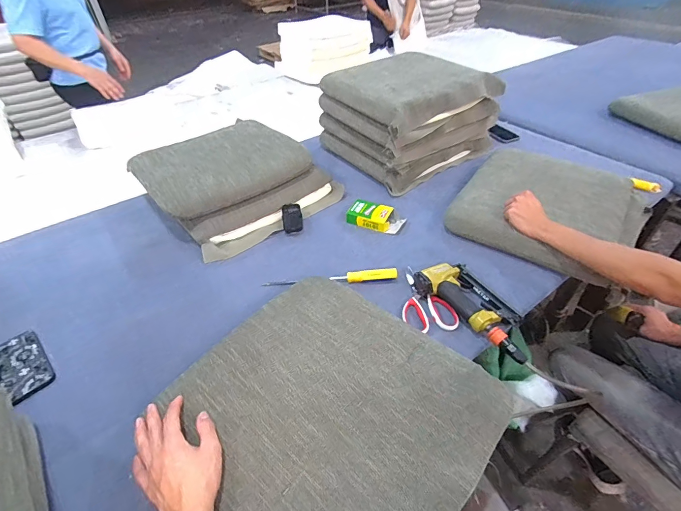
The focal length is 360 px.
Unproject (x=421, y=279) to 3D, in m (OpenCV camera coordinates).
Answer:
(0.172, 0.050, 0.770)

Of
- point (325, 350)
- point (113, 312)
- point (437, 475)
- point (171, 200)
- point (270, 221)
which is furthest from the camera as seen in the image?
point (270, 221)

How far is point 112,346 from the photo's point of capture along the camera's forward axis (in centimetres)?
72.2

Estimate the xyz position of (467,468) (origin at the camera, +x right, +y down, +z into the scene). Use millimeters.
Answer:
(170, 284, 485)

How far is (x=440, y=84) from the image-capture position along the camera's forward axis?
3.525 ft

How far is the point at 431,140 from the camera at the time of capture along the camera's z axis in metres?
1.114

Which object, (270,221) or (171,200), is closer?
(171,200)

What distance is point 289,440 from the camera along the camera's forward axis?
0.519 m

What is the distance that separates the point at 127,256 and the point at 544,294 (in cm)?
99.3

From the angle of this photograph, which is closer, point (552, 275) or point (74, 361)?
point (74, 361)

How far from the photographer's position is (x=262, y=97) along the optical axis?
2.117m

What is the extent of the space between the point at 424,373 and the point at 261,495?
294 mm

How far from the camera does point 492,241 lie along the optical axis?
888 mm

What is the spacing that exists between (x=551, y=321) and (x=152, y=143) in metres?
1.951

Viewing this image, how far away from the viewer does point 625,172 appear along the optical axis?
122.2 centimetres

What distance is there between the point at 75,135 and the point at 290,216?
5.076ft

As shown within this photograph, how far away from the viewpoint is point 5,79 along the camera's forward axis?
70.13 inches

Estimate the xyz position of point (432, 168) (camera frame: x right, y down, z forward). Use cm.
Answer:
(29.7, -27.9, 117.0)

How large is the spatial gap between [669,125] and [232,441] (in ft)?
5.867

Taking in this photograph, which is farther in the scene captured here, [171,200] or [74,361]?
[171,200]

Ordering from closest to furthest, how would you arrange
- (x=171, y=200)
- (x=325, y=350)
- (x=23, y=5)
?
(x=325, y=350) < (x=171, y=200) < (x=23, y=5)

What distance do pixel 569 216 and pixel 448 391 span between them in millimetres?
591

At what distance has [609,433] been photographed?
0.859 metres
